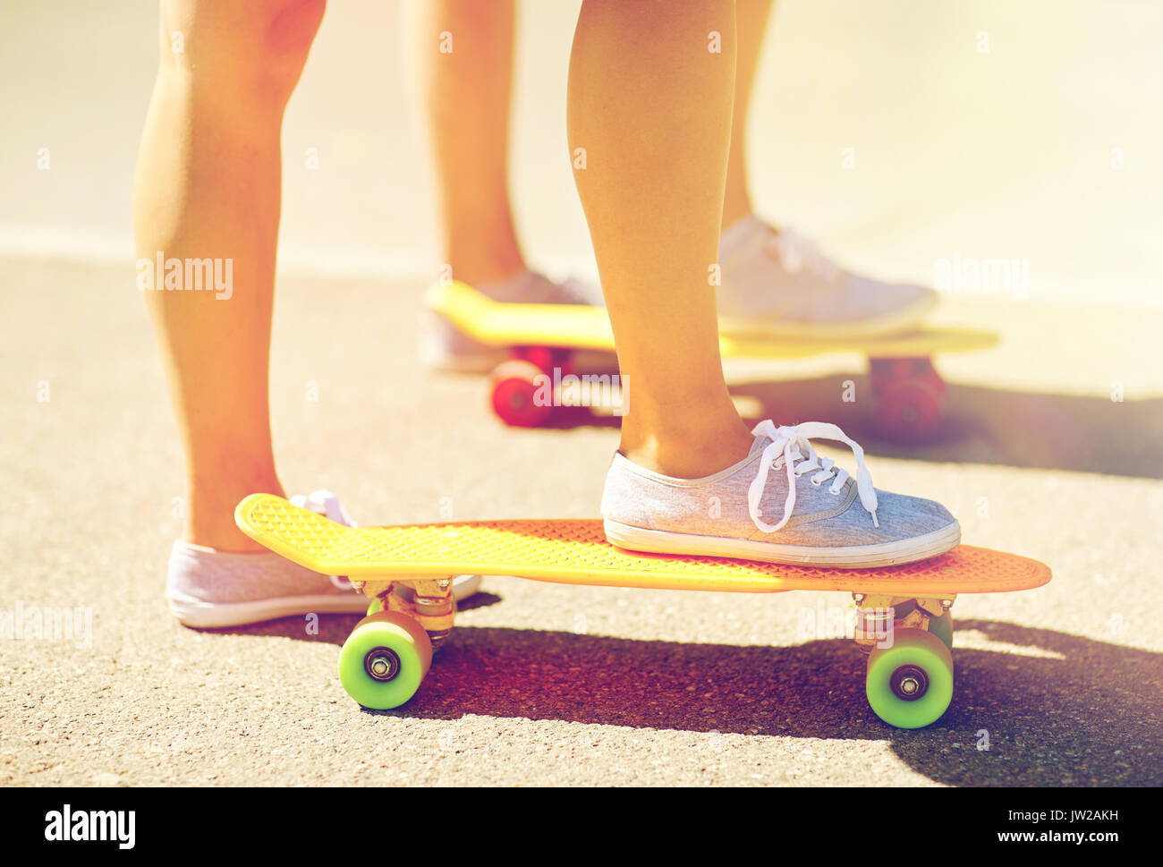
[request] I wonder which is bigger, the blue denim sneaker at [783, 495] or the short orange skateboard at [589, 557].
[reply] short orange skateboard
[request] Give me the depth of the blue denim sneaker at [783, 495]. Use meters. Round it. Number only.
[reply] 1.2
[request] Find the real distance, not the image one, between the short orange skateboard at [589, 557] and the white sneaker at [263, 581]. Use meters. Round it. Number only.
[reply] 0.3
